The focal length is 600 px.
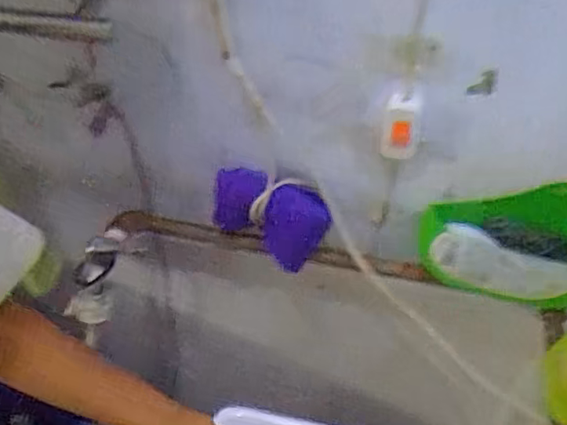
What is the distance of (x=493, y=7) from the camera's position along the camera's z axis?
0.488 m

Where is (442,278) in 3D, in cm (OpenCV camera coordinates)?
(18.1, 7.6, 68.5)

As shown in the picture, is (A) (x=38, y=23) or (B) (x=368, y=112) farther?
(B) (x=368, y=112)

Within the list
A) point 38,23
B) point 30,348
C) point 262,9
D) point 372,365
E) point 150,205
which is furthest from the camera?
point 372,365

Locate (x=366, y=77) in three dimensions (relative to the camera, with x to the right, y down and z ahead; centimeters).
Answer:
(8.1, -13.2, 58.4)

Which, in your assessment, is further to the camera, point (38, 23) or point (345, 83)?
point (345, 83)

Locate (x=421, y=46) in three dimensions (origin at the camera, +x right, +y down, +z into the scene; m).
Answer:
(0.124, -0.149, 0.541)

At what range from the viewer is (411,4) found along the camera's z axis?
0.508 meters

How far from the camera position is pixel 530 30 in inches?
19.47

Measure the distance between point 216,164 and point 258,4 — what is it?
18.9 cm

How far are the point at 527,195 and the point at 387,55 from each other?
222mm

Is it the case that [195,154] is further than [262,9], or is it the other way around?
[195,154]

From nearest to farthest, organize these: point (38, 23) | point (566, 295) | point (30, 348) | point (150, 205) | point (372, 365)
point (38, 23), point (30, 348), point (566, 295), point (150, 205), point (372, 365)

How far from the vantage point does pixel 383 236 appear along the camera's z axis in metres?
0.718

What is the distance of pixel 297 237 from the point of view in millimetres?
713

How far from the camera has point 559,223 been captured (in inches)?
25.52

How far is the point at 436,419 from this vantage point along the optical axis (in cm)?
106.5

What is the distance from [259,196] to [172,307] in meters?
0.369

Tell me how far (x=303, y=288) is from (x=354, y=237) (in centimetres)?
17.9

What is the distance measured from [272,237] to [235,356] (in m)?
0.399

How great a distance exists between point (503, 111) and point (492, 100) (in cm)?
1.8

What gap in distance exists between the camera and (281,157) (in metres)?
0.680

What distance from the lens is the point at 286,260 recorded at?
2.402ft
